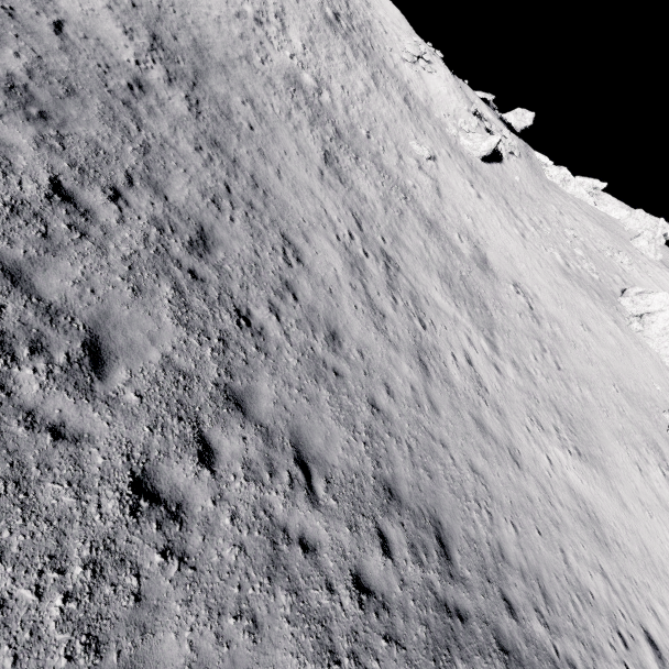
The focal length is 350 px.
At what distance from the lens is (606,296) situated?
28.4 meters

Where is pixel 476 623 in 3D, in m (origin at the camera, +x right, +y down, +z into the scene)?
(3.05, 6.20, 7.55)

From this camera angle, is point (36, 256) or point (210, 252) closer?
point (36, 256)

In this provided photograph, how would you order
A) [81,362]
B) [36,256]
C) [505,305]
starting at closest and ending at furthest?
[81,362] → [36,256] → [505,305]

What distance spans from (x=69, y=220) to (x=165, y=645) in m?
6.91

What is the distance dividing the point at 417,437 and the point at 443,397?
2570 millimetres

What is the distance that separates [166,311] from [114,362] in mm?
1485

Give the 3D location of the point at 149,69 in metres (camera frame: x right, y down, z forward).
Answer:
(-5.88, -8.37, 11.13)

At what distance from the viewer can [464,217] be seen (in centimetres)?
2380

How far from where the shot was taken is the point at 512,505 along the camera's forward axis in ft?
35.9

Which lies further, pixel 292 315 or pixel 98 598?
pixel 292 315

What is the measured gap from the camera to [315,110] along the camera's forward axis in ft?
62.1

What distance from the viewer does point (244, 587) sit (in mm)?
5050

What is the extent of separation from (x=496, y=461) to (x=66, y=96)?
15660 mm

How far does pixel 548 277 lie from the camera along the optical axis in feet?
82.5

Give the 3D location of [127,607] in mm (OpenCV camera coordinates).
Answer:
(-2461, 3240, 4126)

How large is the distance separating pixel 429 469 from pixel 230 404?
19.1ft

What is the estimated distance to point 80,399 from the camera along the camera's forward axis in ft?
16.5

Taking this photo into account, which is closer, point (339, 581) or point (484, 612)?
point (339, 581)

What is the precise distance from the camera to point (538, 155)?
69.3 m

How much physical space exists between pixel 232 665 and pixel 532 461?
12249mm

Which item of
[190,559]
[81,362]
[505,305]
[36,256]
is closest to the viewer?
[190,559]

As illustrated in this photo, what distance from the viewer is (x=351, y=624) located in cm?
576
